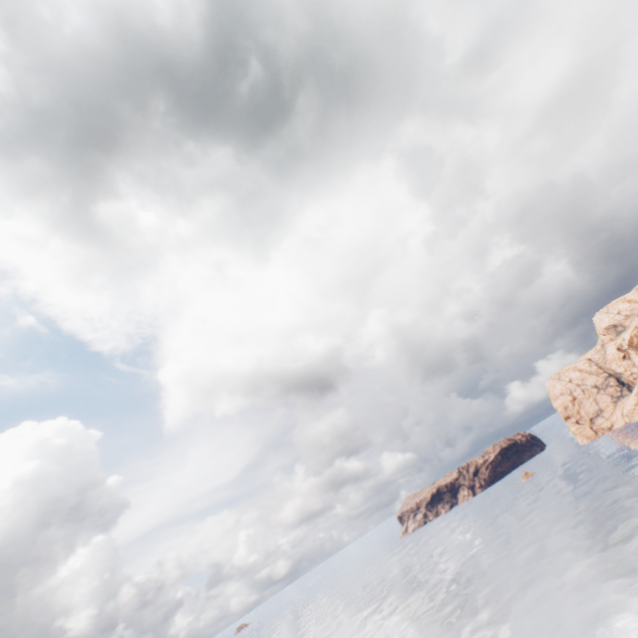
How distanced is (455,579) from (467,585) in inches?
354

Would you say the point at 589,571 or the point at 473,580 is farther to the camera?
the point at 473,580

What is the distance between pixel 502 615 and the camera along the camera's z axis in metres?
51.7

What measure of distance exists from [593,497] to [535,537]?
1661 cm

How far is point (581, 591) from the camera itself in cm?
4547

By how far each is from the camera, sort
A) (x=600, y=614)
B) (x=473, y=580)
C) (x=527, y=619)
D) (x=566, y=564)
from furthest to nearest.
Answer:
(x=473, y=580)
(x=566, y=564)
(x=527, y=619)
(x=600, y=614)

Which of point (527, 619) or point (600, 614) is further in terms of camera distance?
point (527, 619)

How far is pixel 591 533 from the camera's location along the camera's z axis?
59.1 m

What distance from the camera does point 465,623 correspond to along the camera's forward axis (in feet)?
185

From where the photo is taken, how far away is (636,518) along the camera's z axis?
5459 cm

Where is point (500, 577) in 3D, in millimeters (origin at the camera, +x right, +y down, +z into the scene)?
(36892, 52458, 64688)

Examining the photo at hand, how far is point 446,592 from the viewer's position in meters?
74.3

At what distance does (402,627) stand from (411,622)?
249cm

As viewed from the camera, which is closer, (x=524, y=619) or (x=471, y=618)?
(x=524, y=619)

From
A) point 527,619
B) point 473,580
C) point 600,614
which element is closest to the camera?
point 600,614

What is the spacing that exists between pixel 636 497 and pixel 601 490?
15.8 m

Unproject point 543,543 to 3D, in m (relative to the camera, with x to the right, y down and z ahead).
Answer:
(47.43, 47.43, 67.31)

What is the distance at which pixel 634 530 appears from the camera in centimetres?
5166

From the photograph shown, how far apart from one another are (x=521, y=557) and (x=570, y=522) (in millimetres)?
13275

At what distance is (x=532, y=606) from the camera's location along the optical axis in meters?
49.1

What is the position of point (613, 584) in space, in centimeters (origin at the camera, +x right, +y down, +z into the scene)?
(3948, 3560, 4275)

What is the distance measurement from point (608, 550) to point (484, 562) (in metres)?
35.0

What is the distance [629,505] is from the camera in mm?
60188
